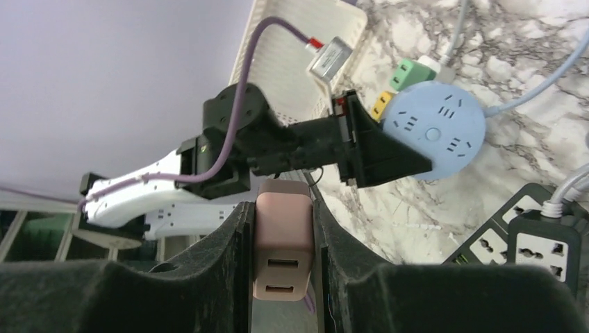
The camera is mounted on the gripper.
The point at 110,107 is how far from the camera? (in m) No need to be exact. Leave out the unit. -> 0.67
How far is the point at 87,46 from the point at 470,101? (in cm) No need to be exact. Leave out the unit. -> 68
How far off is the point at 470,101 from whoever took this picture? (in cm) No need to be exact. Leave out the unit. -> 31
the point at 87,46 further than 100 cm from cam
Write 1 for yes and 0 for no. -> 0
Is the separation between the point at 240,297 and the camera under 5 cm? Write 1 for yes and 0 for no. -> 0
